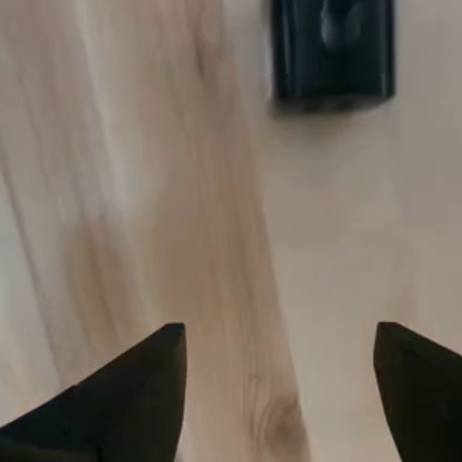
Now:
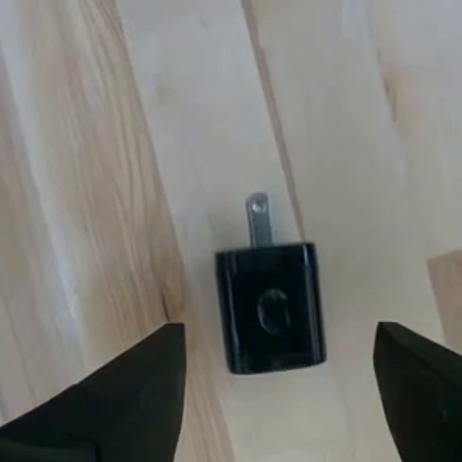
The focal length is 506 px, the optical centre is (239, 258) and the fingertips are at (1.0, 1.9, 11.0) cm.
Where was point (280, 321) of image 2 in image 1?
[348, 30]
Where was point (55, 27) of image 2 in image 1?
out of view
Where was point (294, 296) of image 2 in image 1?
[366, 5]
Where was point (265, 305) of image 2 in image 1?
[331, 9]
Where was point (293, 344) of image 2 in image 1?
[360, 61]
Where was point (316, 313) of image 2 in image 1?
[387, 36]
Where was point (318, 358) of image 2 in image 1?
[385, 92]
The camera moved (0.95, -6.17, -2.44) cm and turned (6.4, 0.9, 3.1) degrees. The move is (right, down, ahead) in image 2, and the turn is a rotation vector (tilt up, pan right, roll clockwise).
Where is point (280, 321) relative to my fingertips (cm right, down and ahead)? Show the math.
Same point in image 1: (348, 30)
Lens distortion: small
Corrected for the turn = (348, 30) rotated by (-6.4, -0.9, -3.1) degrees = (325, 91)
Disparity in y = 91 − 321 = -230 px
Pixels from centre = 91 − 258 = -167 px
Depth = (focal length × move down − pixels from centre × move ahead) / disparity = (506 × (-6.17) − (-167) × (-2.44)) / (-230) = (-3122.02 − 407.48) / (-230) = -3529.5 / (-230) = 15.3 cm
Right of the camera = (x − centre x) × depth / focal length = (280 − 239) × 15.3 / 506 = 1.2 cm
Down from the camera = (y − centre y) × depth / focal length = (321 − 258) × 15.3 / 506 = 1.9 cm
Offset = (right, down, depth) − fingertips = (1.2, 1.9, 15.3) − (1.0, 1.9, 11.0) = (0.2, 0.0, 4.3) cm
Would closing now pinch that exact spot? no
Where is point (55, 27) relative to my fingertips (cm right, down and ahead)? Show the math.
Same point in image 1: out of view, so can't triangulate
Depth by eye ≈ 18.0 cm
Right of the camera = (x − centre x) × depth / focal length = (55 − 239) × 18.0 / 506 = -6.5 cm
Down from the camera = (y − centre y) × depth / focal length = (27 − 258) × 18.0 / 506 = -8.2 cm
Offset = (right, down, depth) − fingertips = (-6.5, -8.2, 18.0) − (1.0, 1.9, 11.0) = (-7.5, -10.1, 7.0) cm
Would closing now pinch that exact spot? no
